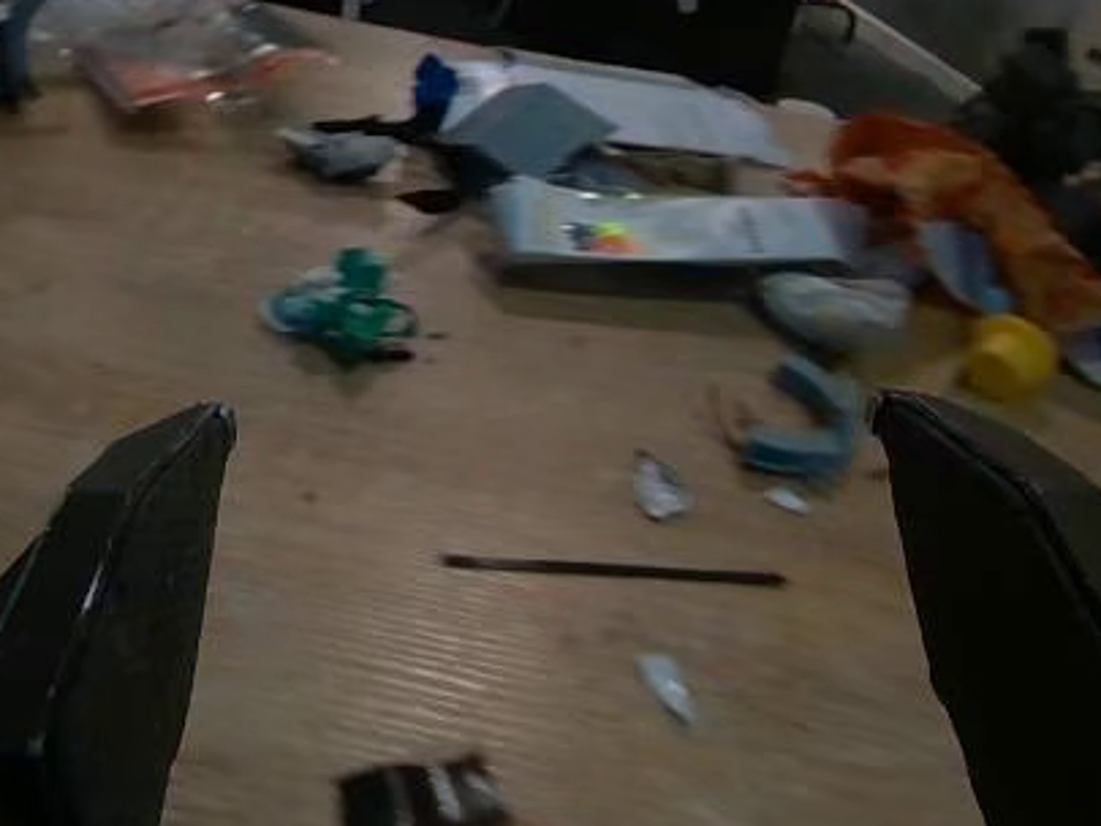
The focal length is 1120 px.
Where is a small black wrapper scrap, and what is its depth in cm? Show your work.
Location: (425, 797)
Endpoints: (339, 816), (500, 789)
Apparent size = √((500 − 339)² + (816 − 789)²) = 163 px
Physical size ≈ 3.5 cm
Depth = focal length × physical size / apparent size = 1120 × 3.5 / 163 = 24.0 cm
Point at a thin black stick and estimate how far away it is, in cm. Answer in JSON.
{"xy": [613, 569], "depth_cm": 30.7}
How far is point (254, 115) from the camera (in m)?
0.561
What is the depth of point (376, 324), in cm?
37.6
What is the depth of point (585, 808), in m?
0.239
